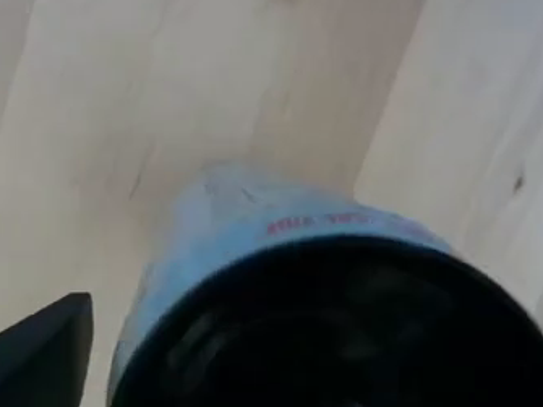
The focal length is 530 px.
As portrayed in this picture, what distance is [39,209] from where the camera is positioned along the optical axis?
0.20 meters

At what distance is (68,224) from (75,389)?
0.399ft

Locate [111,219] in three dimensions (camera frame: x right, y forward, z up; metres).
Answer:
(-0.064, 0.202, -0.006)

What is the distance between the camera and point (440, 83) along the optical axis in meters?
0.22

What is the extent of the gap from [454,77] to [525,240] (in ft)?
0.25

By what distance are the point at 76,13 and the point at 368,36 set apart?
0.11 metres

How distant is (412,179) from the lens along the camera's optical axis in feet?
0.73

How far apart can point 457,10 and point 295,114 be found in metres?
0.07

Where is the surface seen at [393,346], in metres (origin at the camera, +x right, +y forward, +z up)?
(0.017, 0.078, -0.021)

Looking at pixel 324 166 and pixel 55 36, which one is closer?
pixel 55 36

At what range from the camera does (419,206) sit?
224 millimetres

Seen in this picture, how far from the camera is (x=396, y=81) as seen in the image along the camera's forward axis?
216 mm

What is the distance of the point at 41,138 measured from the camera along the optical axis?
0.635 ft

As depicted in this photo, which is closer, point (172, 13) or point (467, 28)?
point (172, 13)

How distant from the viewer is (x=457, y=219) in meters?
0.23

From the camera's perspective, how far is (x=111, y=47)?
0.19 meters

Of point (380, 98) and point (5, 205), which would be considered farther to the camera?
point (380, 98)

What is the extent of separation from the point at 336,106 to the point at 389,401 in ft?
0.49

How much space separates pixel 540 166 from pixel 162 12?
16.3 centimetres

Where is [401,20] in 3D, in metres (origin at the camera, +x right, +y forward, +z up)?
(0.048, 0.213, 0.070)

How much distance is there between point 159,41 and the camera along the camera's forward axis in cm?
19.7
